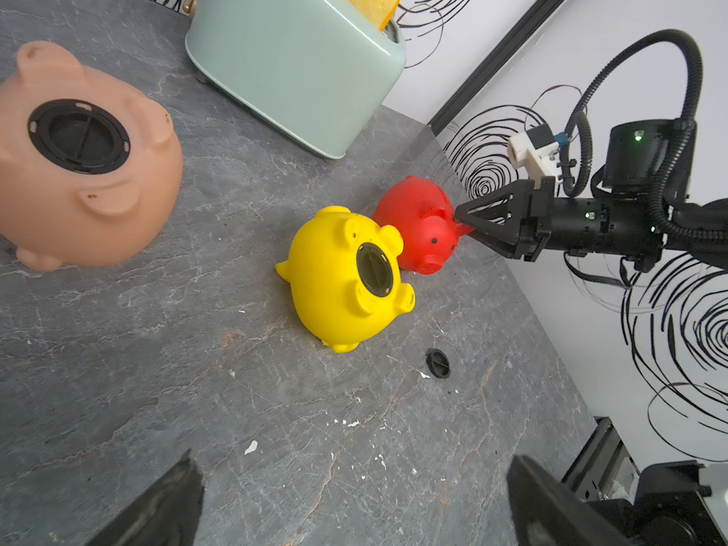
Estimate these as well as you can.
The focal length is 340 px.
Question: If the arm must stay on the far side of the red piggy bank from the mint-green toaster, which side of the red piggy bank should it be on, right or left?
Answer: Right

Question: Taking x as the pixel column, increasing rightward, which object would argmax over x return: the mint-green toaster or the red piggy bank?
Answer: The red piggy bank

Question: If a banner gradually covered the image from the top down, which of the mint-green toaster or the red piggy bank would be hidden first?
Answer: The mint-green toaster

